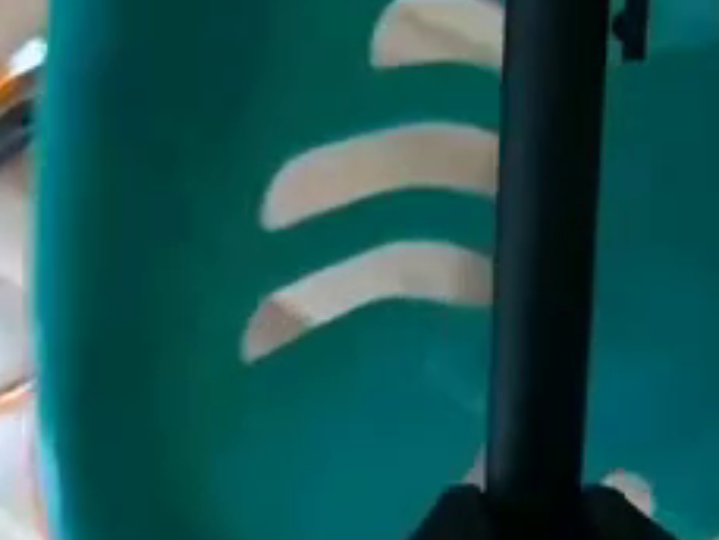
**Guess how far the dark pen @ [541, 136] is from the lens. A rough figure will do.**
9 cm

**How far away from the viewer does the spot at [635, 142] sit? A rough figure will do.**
19 cm

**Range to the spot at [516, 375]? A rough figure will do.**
9 cm

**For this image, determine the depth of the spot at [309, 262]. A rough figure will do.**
22 cm

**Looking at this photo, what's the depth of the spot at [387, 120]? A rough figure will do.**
22 cm

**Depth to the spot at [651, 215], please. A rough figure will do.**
19 cm

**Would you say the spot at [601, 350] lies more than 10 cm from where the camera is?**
Yes

